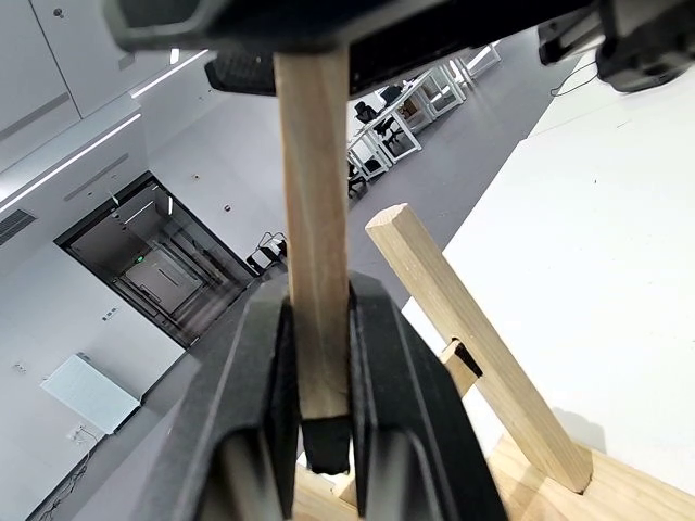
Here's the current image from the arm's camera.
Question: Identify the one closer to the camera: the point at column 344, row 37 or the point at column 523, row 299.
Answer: The point at column 344, row 37.

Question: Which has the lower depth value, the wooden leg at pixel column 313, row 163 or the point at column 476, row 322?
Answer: The wooden leg at pixel column 313, row 163.

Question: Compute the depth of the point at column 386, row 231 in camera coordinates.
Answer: 0.210m.

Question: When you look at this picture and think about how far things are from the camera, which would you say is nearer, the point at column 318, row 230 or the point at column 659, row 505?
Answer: The point at column 318, row 230.

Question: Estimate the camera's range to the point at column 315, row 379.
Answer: 0.078m.

